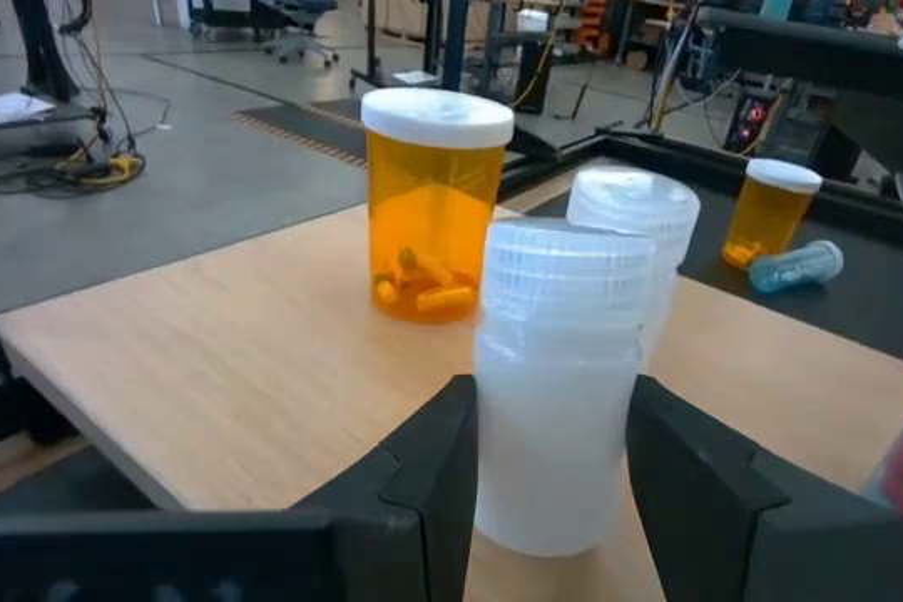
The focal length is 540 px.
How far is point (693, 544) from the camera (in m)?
0.074
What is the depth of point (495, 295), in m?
0.098
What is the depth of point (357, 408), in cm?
13.9
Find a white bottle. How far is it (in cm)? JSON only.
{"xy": [567, 273], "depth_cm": 9.0}
